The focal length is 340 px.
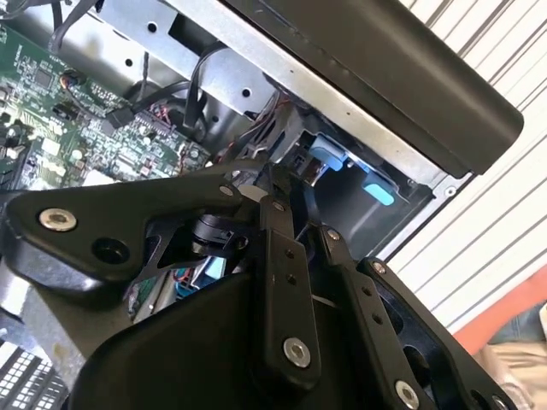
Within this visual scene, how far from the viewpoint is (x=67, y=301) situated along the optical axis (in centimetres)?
6.3

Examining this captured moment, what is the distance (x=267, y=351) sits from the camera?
2.42 inches

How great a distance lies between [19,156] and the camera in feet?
0.94

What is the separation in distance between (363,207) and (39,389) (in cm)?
36.3

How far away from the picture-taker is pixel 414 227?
164mm

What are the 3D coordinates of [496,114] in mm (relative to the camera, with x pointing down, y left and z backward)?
(-37, -93, -138)

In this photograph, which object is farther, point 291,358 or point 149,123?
point 149,123

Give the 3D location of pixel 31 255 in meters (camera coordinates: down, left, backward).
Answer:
(0.009, 0.044, -0.061)

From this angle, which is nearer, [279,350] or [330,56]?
[279,350]

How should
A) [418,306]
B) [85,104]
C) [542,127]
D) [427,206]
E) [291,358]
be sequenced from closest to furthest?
[291,358]
[418,306]
[427,206]
[85,104]
[542,127]

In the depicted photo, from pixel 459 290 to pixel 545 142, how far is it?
0.611 feet

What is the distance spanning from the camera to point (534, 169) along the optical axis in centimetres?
32.6

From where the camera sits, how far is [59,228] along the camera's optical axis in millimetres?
66

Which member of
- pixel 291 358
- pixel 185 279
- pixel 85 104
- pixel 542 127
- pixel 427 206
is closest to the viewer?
pixel 291 358

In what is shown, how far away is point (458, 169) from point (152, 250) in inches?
5.14

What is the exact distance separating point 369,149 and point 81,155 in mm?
256

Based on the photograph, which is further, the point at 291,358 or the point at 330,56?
the point at 330,56

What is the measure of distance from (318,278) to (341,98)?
0.235ft

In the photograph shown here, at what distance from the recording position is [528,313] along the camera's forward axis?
59.2 centimetres

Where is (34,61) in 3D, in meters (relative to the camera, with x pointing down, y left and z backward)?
(-0.113, 0.187, -0.263)

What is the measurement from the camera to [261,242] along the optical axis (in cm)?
9.4

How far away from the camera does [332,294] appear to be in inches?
3.80

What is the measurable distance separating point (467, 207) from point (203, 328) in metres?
0.35
